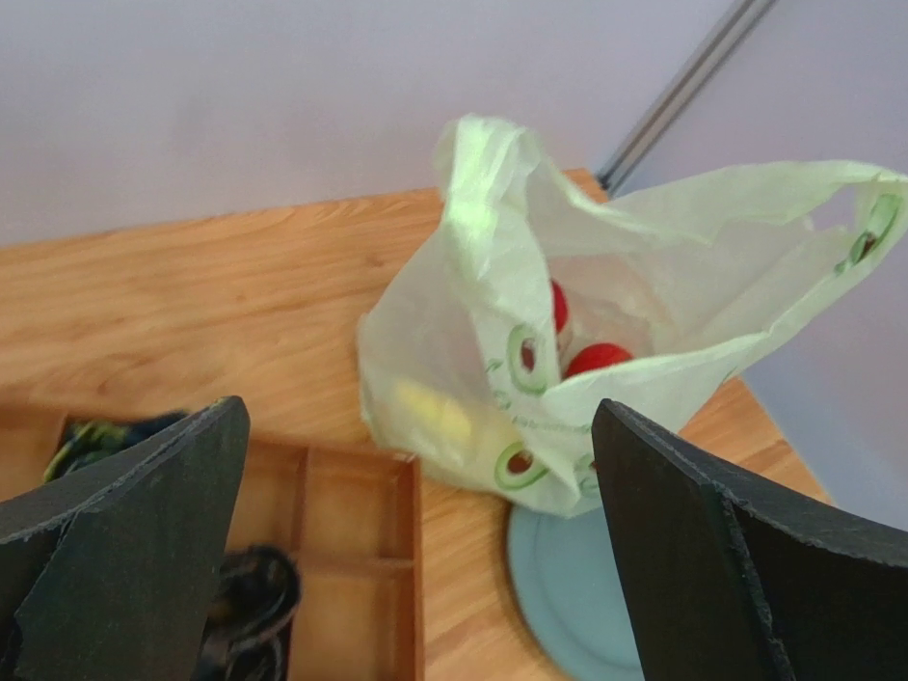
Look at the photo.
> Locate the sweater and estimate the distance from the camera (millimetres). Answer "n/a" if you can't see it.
n/a
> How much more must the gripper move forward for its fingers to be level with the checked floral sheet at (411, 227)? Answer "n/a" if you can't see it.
n/a
